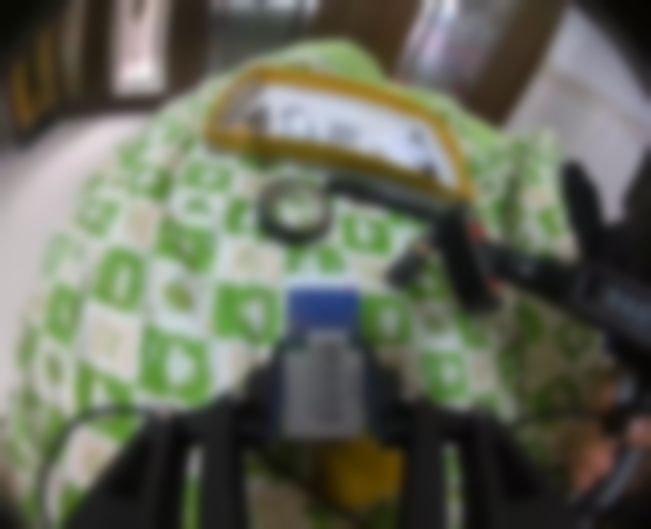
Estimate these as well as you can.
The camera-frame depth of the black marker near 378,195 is 22 cm.
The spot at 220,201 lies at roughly 18 cm from the camera.
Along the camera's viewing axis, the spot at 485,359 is 18 cm out.
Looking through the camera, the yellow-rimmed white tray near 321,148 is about 20 cm away.
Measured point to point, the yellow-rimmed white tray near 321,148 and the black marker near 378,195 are 7 cm apart.
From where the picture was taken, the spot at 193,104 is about 24 cm away.
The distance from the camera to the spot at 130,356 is 11 cm.
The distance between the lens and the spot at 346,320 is 11 cm.
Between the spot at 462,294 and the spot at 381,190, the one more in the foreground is the spot at 462,294.
